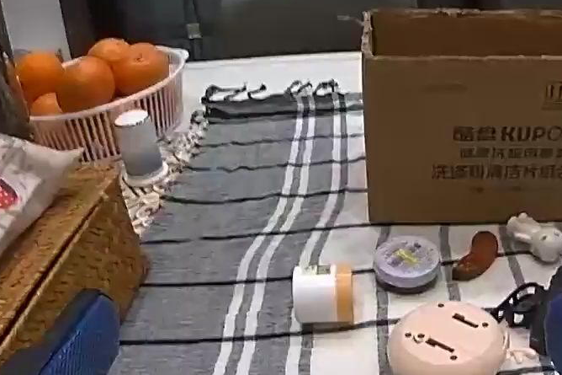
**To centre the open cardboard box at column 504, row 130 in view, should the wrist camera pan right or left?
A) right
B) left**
A

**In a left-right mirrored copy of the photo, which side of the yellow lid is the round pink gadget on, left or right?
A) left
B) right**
A

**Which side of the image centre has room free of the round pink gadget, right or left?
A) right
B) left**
B

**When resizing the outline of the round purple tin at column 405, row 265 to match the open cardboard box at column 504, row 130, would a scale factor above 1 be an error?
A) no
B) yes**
A

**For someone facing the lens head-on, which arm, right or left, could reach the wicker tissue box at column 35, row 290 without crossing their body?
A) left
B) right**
B

